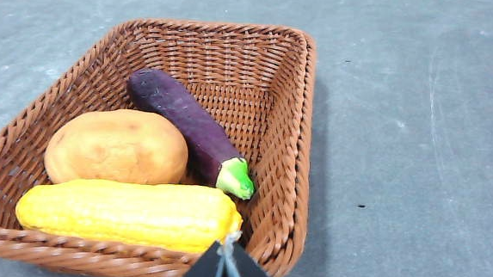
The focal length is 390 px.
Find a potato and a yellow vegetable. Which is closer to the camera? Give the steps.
Potato: at (126, 145), depth ≈ 23.4 cm
Yellow vegetable: at (177, 218), depth ≈ 21.0 cm
Compare the depths: 21.0 < 23.4
Answer: yellow vegetable
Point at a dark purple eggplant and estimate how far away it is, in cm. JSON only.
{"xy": [155, 91], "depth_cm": 31.3}
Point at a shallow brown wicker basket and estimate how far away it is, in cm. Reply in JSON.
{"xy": [250, 72], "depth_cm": 38.8}
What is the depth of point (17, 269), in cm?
24.7
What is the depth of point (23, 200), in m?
0.23
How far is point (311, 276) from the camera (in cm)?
24.4
